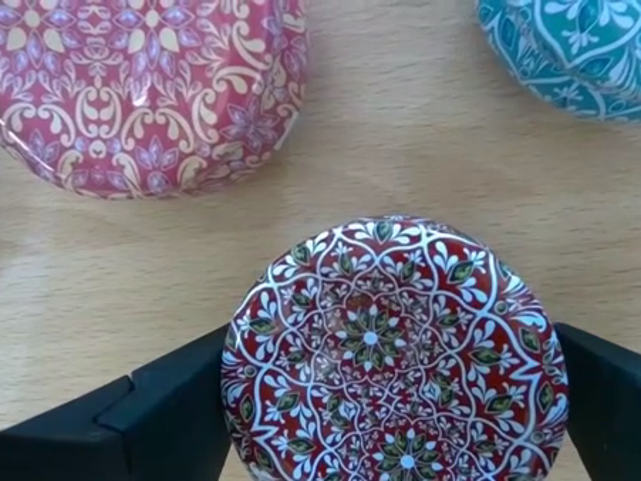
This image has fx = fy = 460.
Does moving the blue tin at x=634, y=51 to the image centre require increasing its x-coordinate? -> No.
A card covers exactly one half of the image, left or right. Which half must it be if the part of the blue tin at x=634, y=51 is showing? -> Left.
